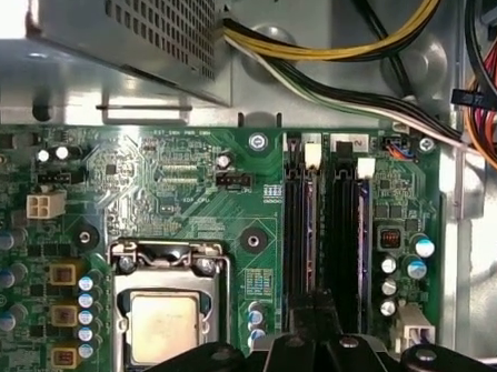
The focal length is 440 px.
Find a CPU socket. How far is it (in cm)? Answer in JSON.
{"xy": [171, 284], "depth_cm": 18.7}
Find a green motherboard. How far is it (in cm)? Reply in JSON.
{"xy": [58, 222], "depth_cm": 19.4}
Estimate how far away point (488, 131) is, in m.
0.162
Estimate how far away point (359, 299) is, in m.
0.176
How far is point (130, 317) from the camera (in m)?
0.189
